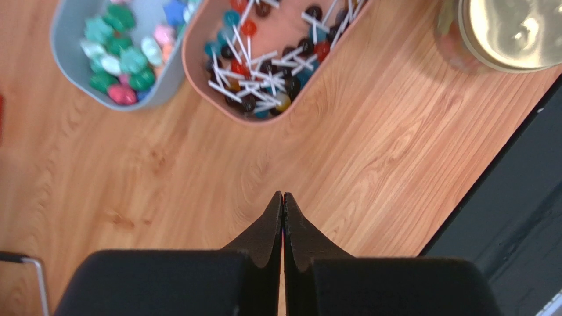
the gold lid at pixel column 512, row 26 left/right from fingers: right by 14 cm
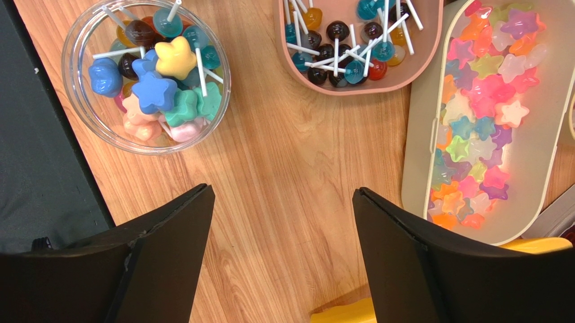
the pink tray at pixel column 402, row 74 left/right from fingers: right by 8 cm
